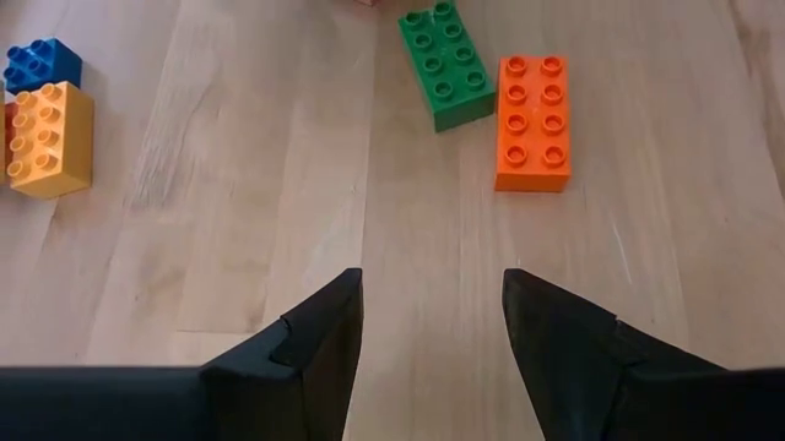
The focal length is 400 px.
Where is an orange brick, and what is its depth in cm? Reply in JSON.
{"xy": [50, 167], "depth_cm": 21.6}
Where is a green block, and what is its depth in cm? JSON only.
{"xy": [459, 91], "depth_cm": 19.2}
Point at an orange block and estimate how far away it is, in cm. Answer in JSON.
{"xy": [532, 145], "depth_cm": 17.7}
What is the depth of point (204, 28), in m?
0.258
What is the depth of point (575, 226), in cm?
18.2
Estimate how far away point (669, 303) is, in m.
0.165
